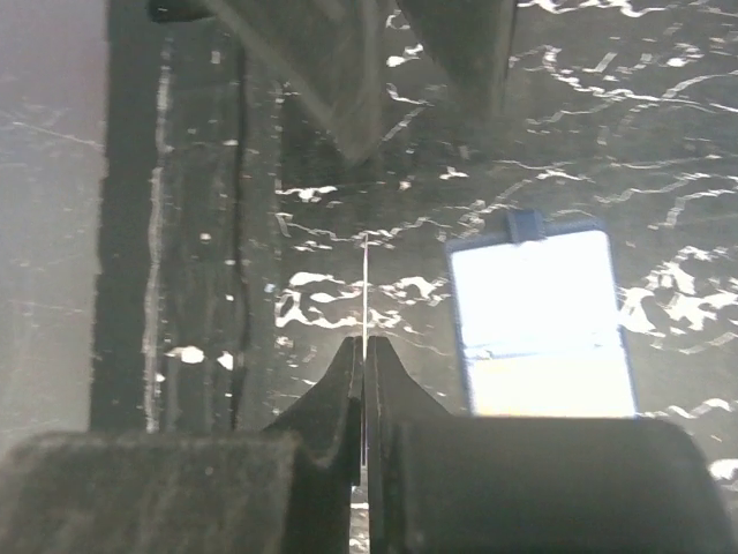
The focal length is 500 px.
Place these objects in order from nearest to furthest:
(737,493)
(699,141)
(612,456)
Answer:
(612,456) < (737,493) < (699,141)

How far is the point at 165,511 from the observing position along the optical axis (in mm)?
30

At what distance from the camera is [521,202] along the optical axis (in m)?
0.339

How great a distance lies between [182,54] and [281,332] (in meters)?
0.249

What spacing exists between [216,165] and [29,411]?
248mm

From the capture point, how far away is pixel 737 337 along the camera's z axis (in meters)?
0.299

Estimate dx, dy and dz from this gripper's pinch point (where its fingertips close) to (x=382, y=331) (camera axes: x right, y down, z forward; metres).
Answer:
(0.010, 0.017, 0.198)

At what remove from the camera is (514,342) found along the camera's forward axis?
0.316m

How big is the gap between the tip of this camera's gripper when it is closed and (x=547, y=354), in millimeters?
198

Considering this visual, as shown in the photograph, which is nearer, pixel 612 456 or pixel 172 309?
pixel 612 456

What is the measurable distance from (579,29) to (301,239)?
24.6cm

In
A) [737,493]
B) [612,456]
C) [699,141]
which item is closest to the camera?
[612,456]

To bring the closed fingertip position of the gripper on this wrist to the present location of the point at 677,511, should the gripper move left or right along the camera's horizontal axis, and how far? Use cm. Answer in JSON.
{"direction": "right", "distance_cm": 1.9}

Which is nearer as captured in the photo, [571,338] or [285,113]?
[571,338]

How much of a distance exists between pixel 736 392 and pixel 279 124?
0.358 meters

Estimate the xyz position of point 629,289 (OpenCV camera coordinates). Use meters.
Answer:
(0.166, 0.008, 0.316)

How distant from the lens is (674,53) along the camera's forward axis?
33.1 cm

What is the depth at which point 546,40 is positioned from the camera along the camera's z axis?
351mm

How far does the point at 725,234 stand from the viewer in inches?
12.15

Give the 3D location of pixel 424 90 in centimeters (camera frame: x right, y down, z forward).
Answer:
(4.1, -13.6, 36.5)

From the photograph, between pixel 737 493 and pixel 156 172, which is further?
pixel 156 172

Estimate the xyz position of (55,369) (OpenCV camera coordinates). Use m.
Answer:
(-0.251, 0.074, 0.398)

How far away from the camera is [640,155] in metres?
0.326

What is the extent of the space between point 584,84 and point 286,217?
229 millimetres

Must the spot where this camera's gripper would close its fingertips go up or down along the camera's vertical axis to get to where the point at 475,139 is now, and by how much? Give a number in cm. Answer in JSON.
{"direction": "up", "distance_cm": 11.8}

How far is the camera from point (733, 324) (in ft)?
0.986

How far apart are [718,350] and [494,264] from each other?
145 millimetres
